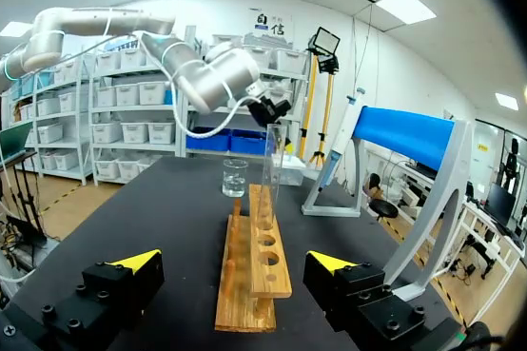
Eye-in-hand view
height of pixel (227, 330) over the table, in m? ~0.000 m
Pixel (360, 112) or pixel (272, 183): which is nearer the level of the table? pixel (272, 183)
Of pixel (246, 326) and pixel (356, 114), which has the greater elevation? pixel (356, 114)
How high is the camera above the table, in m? ~0.224 m
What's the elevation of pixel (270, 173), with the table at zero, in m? ~0.154 m
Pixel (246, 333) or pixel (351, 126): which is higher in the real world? pixel (351, 126)
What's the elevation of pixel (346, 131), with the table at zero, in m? ~0.207 m
